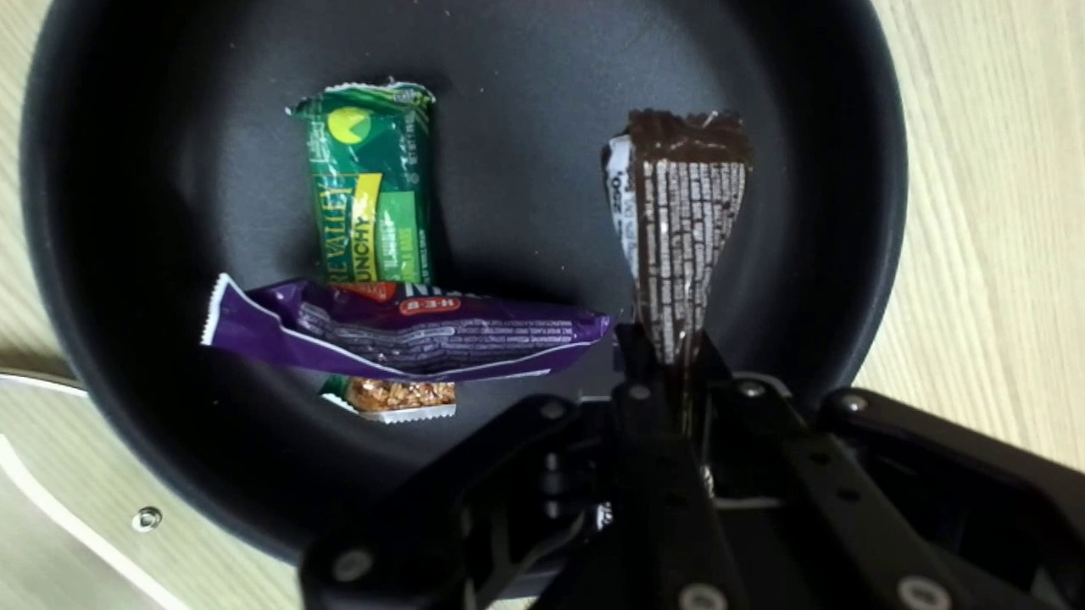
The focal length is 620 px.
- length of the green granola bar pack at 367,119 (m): 0.071
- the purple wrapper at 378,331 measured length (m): 0.139
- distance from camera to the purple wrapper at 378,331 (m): 0.218
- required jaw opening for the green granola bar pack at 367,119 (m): 0.041
